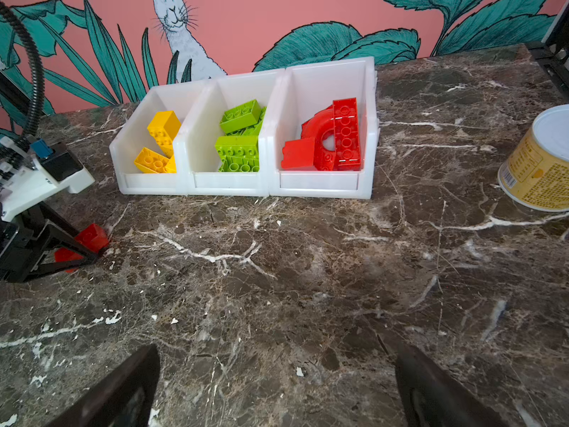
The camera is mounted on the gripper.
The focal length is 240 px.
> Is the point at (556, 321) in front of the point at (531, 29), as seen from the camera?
yes
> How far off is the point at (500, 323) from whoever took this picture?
21.5 centimeters
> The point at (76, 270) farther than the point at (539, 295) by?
11.2 centimeters
